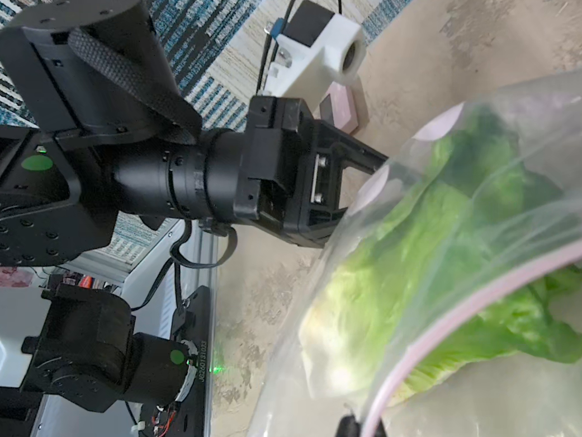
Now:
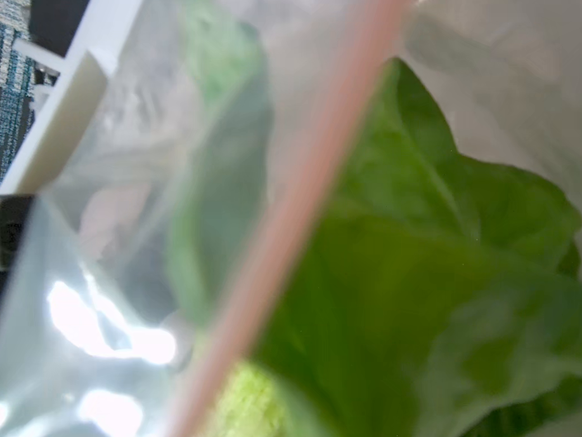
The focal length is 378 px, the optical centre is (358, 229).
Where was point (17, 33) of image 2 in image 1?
out of view
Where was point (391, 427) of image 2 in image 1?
moved
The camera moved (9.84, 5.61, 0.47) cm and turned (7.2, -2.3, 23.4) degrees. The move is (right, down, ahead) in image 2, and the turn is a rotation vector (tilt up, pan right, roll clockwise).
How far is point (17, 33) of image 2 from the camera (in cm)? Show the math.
Same point in image 1: out of view, so can't triangulate
Depth ≈ 43.6 cm
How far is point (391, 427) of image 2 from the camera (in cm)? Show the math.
Same point in image 1: it moved, so can't triangulate
Depth ≈ 6.3 cm
